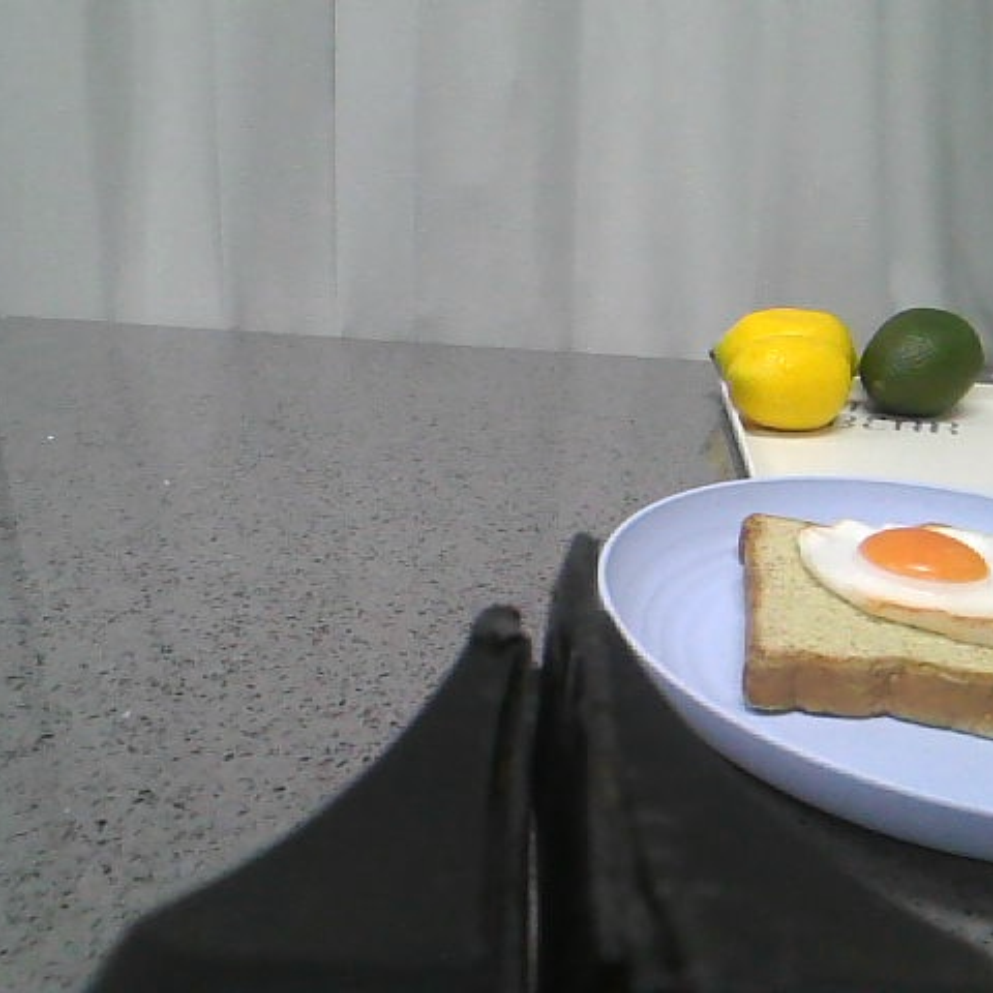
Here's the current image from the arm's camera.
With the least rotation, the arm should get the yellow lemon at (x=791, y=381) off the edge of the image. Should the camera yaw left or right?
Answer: Left.
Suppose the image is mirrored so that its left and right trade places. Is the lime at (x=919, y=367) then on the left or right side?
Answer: Left.
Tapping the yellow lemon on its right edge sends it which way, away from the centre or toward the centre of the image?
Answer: Toward the centre.
